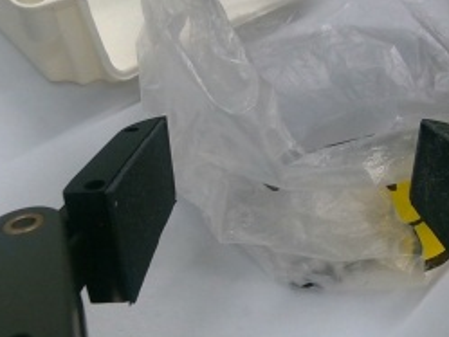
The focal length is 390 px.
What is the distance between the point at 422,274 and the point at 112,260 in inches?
8.20

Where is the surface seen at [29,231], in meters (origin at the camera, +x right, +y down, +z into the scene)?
(-0.033, 0.011, 0.072)

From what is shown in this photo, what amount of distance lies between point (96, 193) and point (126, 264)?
0.016m

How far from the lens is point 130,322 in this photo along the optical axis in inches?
8.21

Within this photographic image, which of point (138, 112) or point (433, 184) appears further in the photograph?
point (138, 112)

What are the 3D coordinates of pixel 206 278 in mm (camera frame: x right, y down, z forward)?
(-9, 62, 224)

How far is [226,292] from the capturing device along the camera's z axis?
0.220 meters

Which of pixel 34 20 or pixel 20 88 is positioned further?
pixel 20 88

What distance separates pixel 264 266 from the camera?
0.228 metres

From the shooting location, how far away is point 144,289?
0.218m

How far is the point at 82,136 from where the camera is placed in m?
0.275

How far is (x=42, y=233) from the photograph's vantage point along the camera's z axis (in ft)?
0.232

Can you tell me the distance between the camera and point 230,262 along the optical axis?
23.1 centimetres

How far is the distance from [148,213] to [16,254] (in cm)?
3.1

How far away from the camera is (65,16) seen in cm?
24.2

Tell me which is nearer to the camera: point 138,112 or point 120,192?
point 120,192
